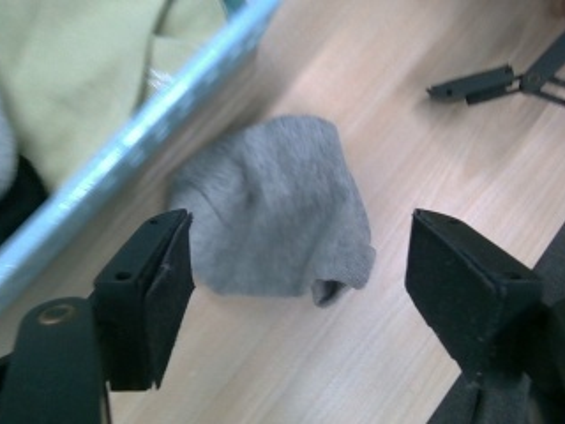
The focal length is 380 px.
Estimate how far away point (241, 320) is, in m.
0.196
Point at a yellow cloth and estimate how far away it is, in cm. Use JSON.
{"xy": [71, 50], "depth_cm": 16.5}
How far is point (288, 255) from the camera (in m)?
0.162
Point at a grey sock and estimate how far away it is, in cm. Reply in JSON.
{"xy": [267, 189], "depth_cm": 16.3}
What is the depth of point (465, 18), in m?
0.225
